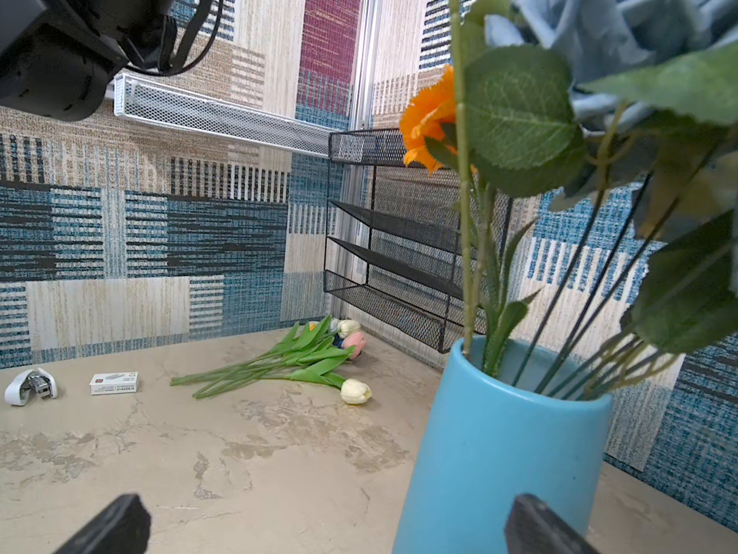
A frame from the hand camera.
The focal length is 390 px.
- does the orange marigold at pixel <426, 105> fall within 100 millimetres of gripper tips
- No
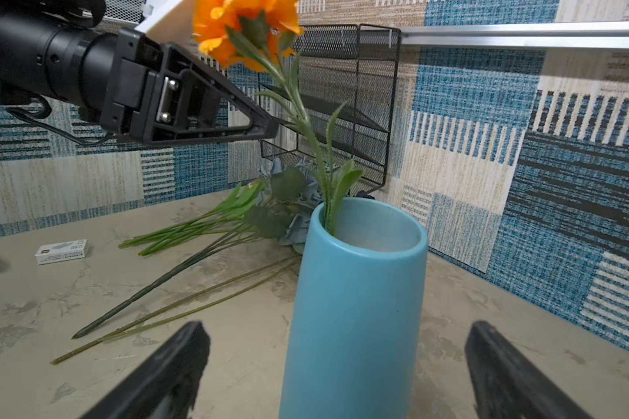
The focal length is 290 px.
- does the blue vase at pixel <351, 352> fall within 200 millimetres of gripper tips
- Yes
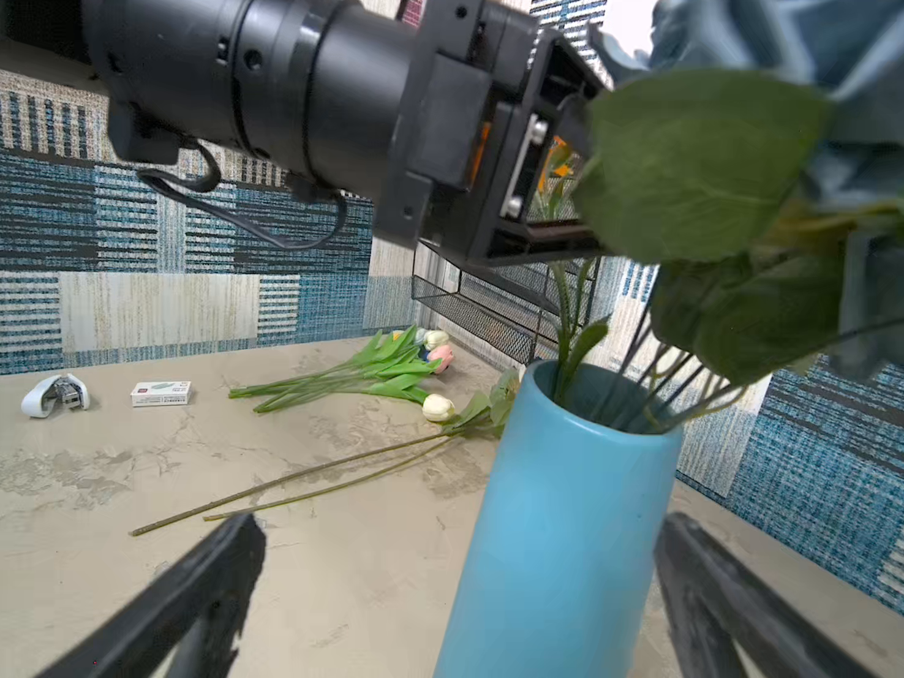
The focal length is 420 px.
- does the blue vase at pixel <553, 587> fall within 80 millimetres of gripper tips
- No
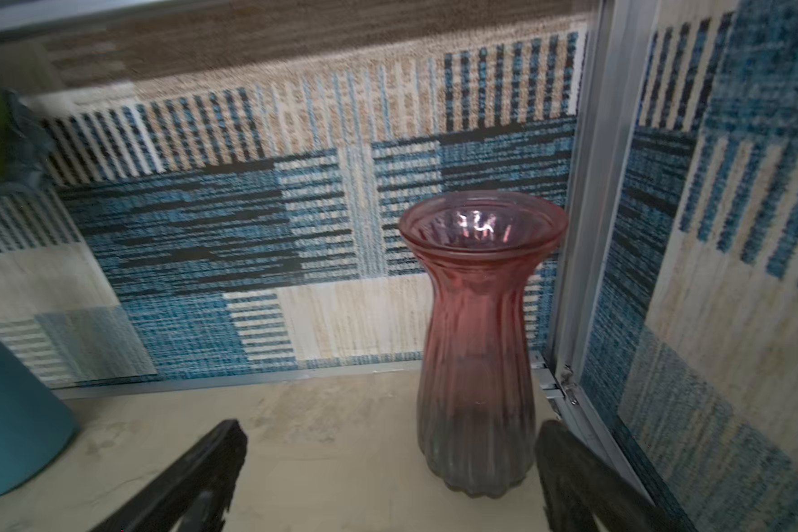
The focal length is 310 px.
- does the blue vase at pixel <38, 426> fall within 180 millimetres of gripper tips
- No
